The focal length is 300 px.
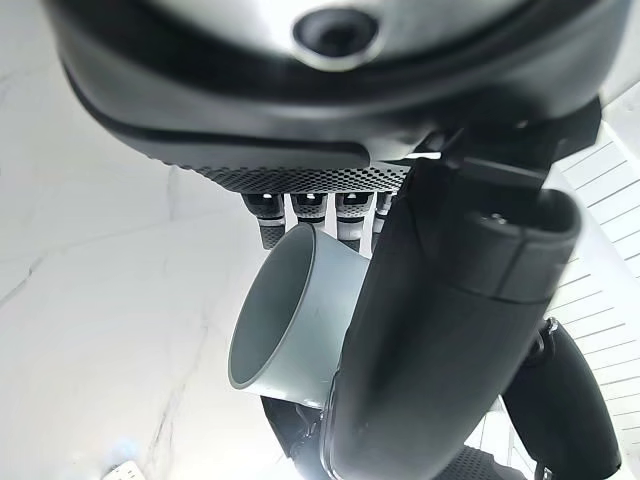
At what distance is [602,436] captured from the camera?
0.448 ft

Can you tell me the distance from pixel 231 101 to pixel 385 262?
0.148 feet

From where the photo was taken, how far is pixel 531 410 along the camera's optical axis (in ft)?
0.492

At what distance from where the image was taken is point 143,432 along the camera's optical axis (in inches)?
27.20

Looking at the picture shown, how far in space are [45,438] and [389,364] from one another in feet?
2.785

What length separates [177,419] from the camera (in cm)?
74.3

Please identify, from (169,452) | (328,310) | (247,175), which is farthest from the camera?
(169,452)

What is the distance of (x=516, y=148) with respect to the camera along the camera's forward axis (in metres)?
0.053

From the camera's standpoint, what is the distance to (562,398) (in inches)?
5.55

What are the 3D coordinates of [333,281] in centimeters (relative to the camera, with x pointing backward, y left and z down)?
(-12.6, 0.1, 1.2)

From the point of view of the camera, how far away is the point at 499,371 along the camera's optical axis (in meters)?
0.066

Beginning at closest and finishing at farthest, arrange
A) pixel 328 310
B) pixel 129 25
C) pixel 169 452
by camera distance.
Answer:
pixel 129 25, pixel 328 310, pixel 169 452

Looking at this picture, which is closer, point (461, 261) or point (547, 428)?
point (461, 261)

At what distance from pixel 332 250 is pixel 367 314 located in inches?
2.53

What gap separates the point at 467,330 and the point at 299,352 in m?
0.070

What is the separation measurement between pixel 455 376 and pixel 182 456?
0.879m

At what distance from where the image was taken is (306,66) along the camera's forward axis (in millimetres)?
49

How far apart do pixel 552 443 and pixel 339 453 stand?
0.114m

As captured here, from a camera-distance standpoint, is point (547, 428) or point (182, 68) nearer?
point (182, 68)

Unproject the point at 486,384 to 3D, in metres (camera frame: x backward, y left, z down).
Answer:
(-0.068, -0.034, 0.029)

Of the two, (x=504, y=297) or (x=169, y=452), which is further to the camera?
(x=169, y=452)

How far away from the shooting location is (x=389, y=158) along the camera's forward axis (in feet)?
0.215

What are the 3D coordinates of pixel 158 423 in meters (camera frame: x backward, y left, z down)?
(-0.715, 0.417, 0.401)
